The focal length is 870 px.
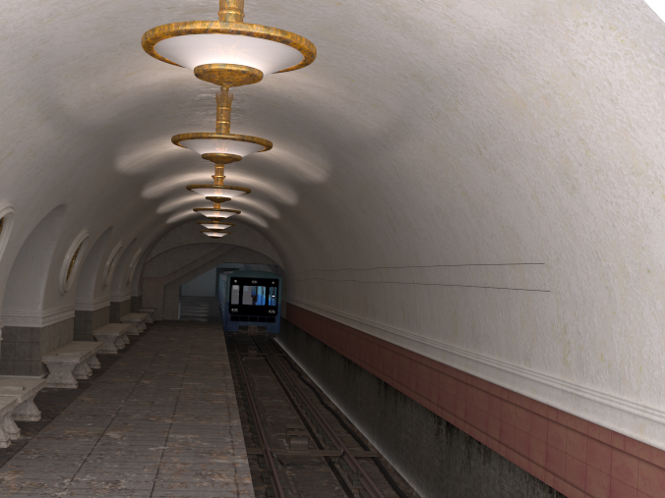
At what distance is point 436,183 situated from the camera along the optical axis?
910cm

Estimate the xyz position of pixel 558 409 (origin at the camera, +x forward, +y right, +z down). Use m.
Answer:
(7.29, 1.88, 1.34)

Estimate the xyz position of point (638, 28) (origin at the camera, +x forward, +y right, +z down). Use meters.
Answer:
(4.37, 1.49, -1.07)

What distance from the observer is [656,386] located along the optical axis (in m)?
5.71

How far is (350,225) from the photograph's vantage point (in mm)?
15132

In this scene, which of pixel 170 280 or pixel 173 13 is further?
pixel 170 280

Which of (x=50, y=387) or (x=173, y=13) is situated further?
(x=50, y=387)

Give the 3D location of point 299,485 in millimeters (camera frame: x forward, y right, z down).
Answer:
(12836, -490, 3526)

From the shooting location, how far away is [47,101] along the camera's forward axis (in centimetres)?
788

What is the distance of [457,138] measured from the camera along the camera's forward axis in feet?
24.9

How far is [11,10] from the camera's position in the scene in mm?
5576

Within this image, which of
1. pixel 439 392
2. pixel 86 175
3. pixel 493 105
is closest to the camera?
pixel 493 105

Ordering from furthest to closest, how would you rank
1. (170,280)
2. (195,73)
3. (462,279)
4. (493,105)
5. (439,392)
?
1. (170,280)
2. (439,392)
3. (462,279)
4. (493,105)
5. (195,73)

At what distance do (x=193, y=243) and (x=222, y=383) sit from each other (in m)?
17.5

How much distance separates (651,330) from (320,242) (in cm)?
1447

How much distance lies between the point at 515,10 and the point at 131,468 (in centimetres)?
577

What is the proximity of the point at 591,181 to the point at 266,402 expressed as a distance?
53.0ft

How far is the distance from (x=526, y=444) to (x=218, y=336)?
19591 millimetres

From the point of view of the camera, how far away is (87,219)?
49.0 feet

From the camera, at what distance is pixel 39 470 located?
820 cm

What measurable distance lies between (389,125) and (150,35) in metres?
4.31

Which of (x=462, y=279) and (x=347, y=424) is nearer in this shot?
(x=462, y=279)

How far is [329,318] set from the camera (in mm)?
21447
